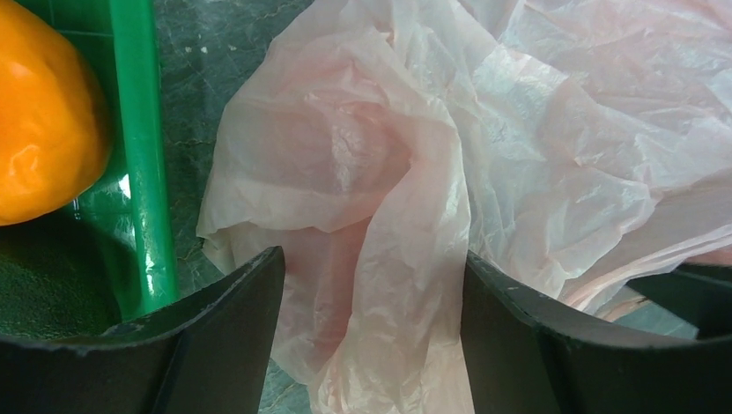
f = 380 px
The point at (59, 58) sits 0.13 m from the camera.
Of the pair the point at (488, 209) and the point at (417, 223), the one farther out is the point at (488, 209).
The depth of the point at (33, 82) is 0.13 m.
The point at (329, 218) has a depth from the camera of 0.15 m.
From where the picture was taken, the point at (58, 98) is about 0.13 m away.
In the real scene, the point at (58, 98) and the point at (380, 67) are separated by 0.11 m, point to point.
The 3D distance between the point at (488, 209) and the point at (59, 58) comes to 0.17 m.
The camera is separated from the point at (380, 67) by 0.15 m.
